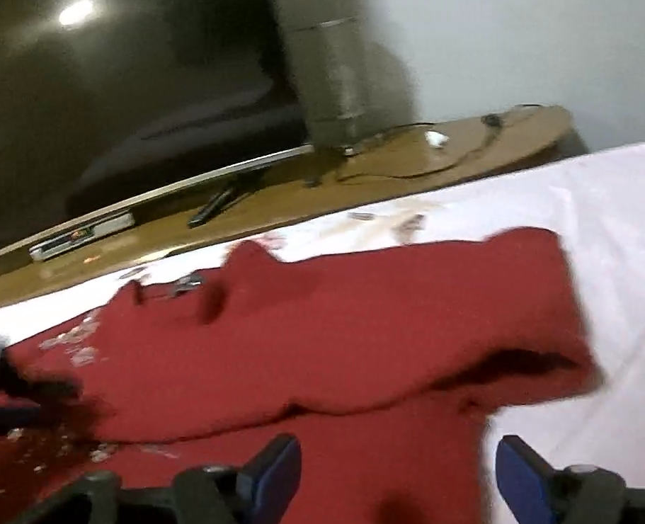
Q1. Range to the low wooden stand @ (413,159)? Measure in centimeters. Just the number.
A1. 92.4

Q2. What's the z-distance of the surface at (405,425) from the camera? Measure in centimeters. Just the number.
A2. 21.0

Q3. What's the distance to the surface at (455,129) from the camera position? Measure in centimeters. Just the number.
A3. 104.8

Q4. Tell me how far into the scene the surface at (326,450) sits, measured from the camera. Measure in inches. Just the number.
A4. 8.3

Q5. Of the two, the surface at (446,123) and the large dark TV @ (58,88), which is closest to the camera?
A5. large dark TV @ (58,88)

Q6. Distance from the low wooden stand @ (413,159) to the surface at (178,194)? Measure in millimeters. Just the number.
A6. 431

